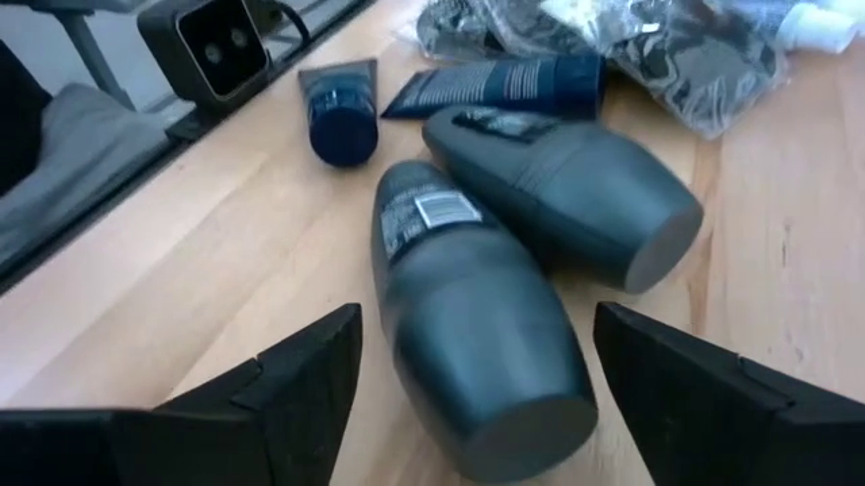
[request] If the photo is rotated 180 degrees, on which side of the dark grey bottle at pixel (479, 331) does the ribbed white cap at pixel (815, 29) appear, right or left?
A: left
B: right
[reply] A
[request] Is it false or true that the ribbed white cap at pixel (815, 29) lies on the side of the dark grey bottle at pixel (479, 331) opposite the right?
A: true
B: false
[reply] B
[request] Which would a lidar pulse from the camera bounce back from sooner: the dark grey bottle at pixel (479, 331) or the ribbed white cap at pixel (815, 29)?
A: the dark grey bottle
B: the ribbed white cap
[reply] A
